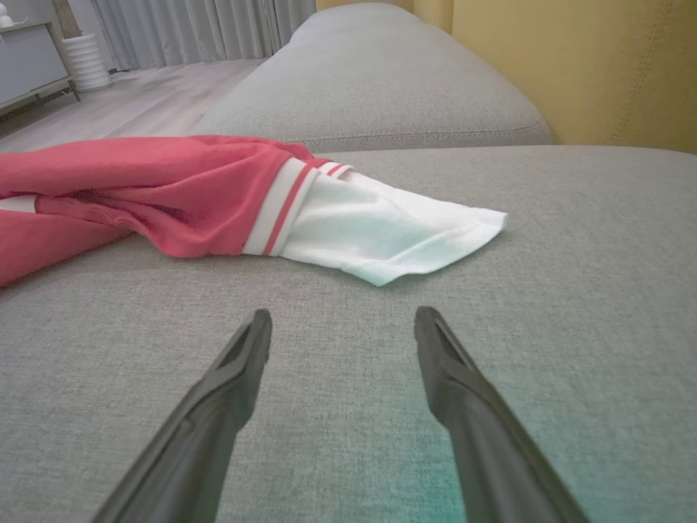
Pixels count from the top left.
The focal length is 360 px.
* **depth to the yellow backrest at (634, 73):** 0.421 m
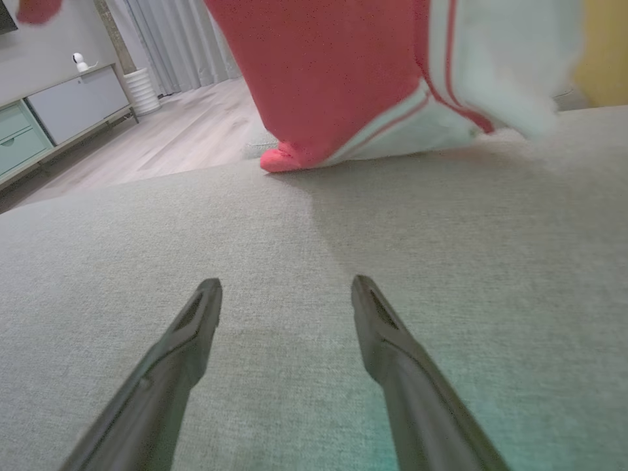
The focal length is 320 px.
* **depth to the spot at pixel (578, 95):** 0.507 m
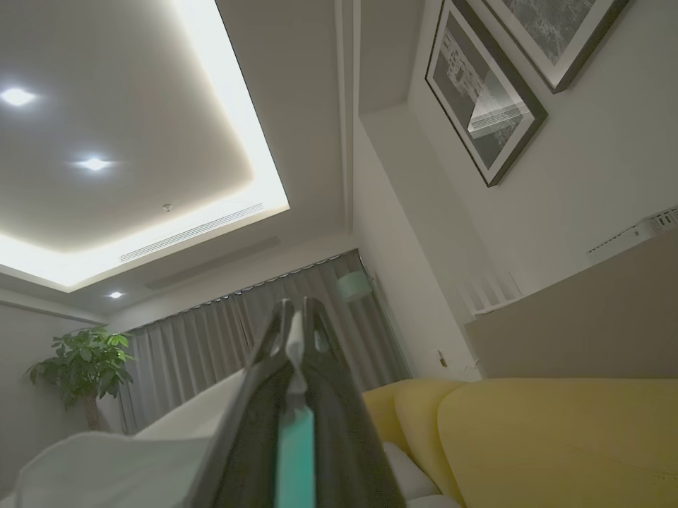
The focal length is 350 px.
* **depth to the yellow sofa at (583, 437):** 0.514 m
